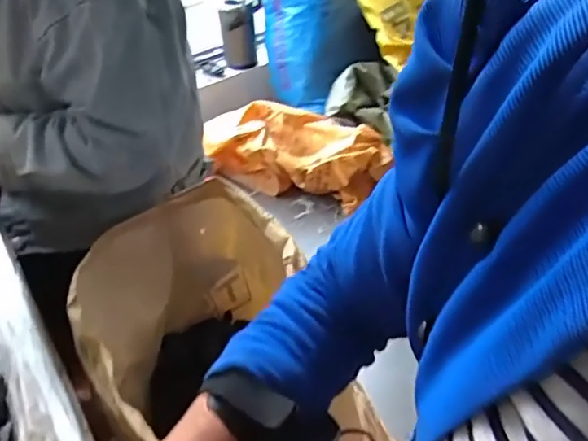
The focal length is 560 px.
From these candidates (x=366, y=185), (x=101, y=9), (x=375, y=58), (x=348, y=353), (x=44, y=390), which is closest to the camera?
(x=348, y=353)

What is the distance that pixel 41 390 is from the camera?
0.461 metres

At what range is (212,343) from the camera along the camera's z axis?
85.1 centimetres

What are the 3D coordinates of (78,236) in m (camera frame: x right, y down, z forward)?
(-0.294, 0.022, 0.761)

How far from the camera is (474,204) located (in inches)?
8.59

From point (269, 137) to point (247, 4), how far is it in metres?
0.644

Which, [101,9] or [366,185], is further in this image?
[366,185]

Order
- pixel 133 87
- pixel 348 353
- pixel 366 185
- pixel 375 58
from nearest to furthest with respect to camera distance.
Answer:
pixel 348 353 → pixel 133 87 → pixel 366 185 → pixel 375 58

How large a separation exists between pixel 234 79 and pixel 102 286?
169.3cm

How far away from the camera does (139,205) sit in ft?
2.575

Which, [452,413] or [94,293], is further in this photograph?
[94,293]

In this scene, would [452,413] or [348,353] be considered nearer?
[452,413]

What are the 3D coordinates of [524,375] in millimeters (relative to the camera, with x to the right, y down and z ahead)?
(76, 51, 185)

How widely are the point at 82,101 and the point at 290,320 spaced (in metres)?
0.386

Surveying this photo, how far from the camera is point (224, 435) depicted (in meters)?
0.332

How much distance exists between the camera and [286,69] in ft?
6.625

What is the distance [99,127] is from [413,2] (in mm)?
1374

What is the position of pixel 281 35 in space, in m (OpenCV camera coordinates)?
(-0.046, -0.675, 2.035)

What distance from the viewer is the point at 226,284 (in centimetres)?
87.6

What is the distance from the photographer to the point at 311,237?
1.783 metres

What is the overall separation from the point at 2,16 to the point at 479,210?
0.614m

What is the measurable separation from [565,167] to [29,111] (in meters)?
0.664

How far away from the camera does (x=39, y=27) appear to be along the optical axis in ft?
2.129
